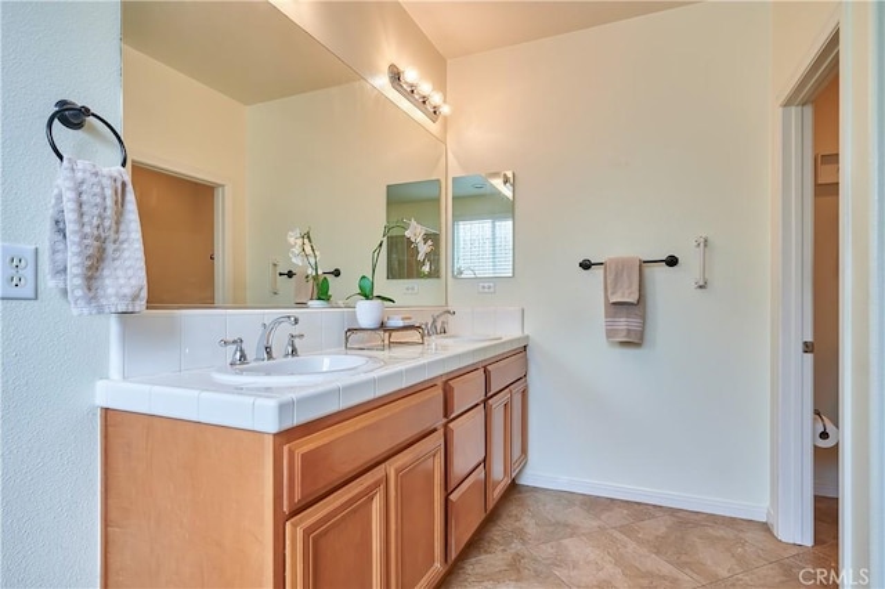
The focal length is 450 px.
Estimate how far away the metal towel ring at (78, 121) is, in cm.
96.9
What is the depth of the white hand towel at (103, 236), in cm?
92.9
